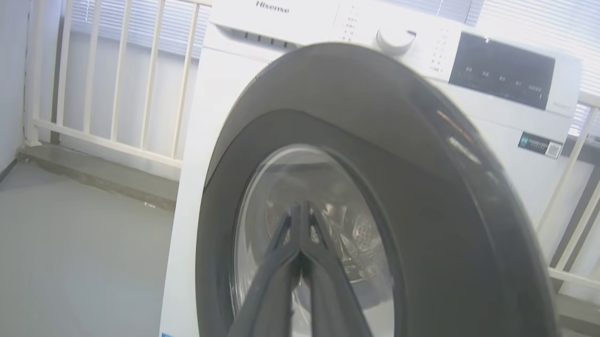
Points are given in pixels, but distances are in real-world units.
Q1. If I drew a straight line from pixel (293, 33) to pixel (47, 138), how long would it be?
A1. 70 inches

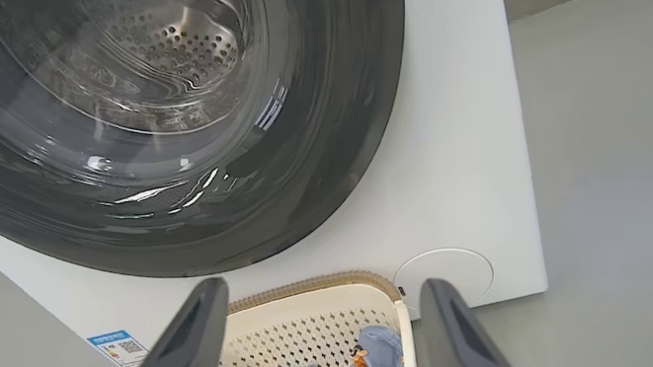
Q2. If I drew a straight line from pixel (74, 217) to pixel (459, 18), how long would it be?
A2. 15 inches

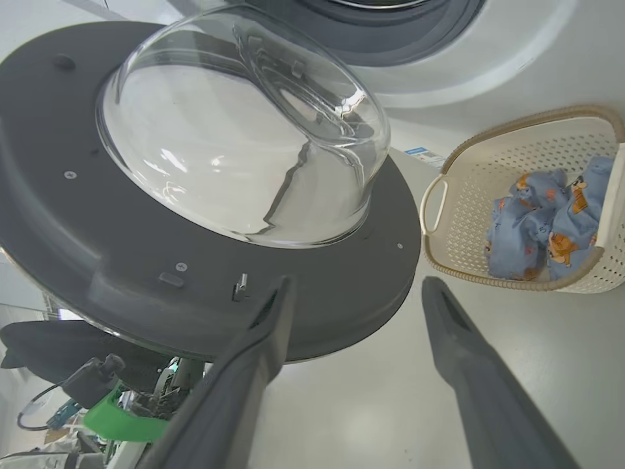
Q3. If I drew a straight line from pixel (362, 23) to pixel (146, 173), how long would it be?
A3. 15 inches

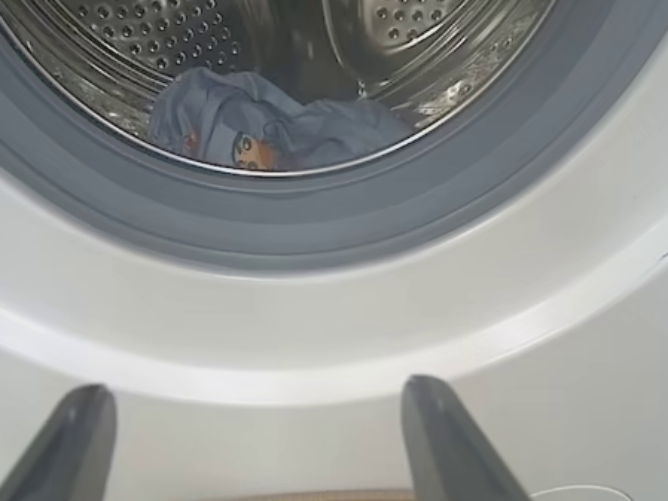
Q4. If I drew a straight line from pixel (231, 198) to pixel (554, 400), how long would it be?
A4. 8 inches

